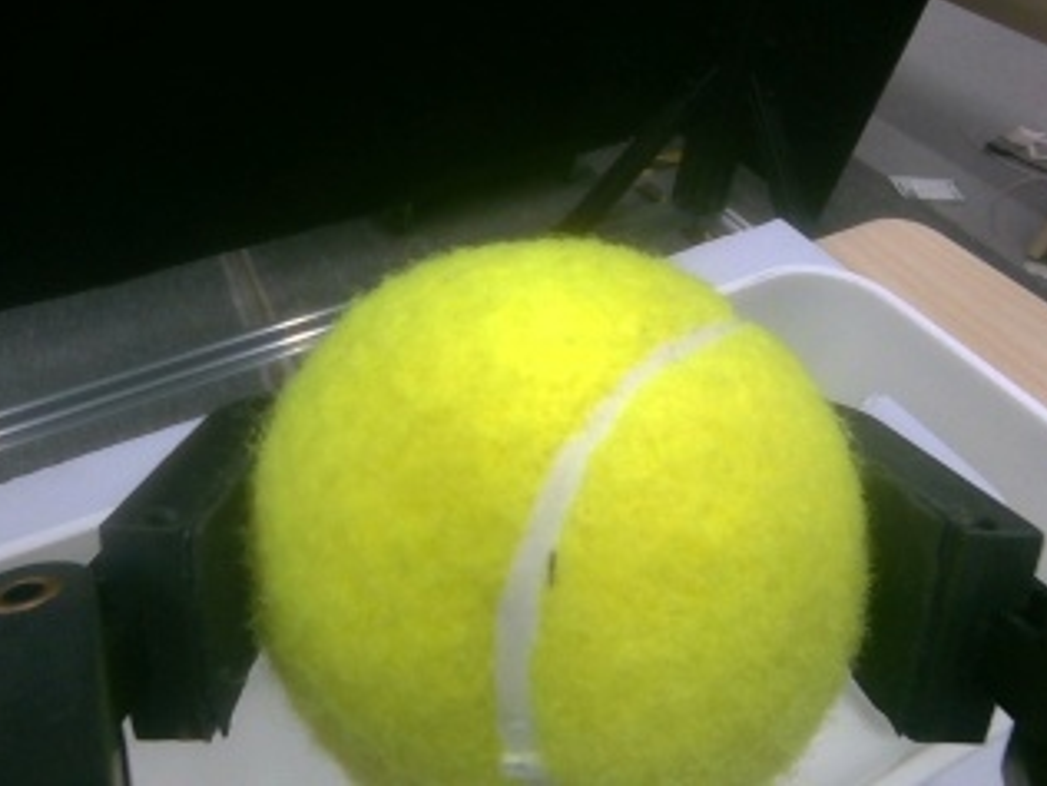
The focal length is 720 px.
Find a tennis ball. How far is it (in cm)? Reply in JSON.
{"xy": [561, 528], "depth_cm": 6.1}
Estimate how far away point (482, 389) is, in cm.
6.3
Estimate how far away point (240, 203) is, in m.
1.197
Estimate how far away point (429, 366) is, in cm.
6.5
